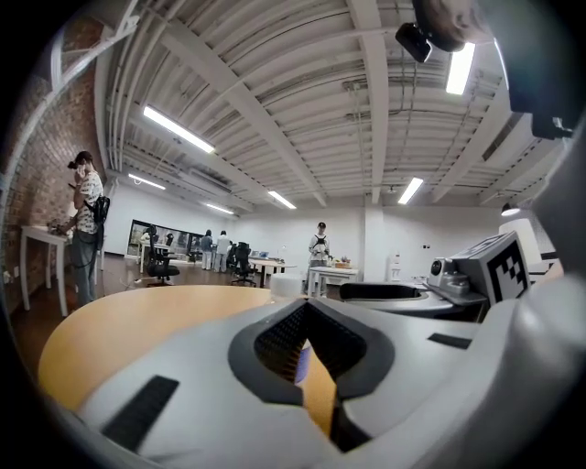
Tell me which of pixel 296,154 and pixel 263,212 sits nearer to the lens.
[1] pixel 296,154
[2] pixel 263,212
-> [1]
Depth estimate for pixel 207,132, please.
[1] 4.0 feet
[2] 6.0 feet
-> [2]
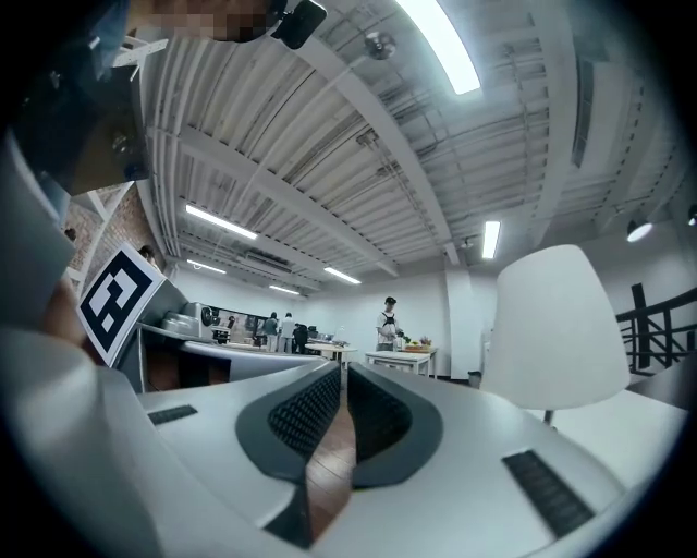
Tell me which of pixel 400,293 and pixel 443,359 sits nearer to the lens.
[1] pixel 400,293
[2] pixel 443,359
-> [2]
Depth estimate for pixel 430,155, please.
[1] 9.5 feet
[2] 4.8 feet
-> [2]
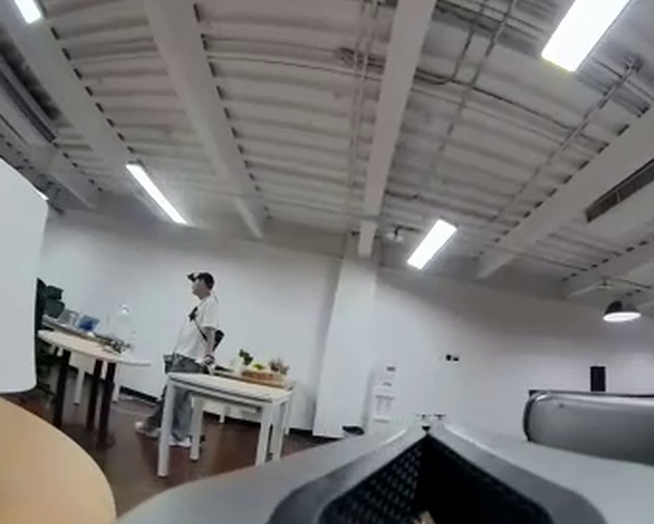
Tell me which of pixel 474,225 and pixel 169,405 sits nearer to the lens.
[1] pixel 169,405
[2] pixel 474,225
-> [1]
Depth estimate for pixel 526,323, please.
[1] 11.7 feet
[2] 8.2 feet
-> [1]
